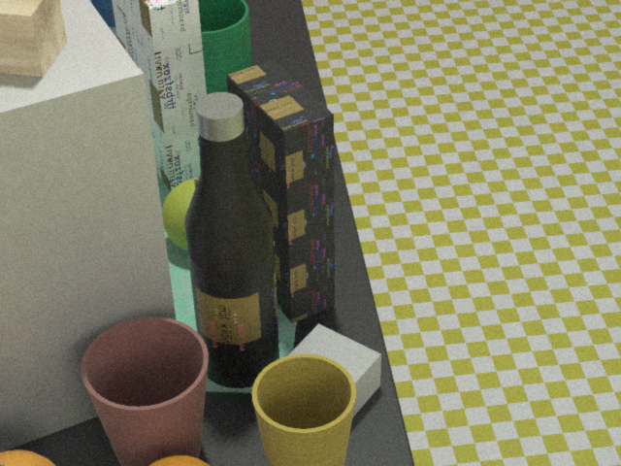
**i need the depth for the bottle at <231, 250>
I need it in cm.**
75.6 centimetres

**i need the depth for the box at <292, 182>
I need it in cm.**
80.5 centimetres

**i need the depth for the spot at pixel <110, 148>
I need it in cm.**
69.2 centimetres

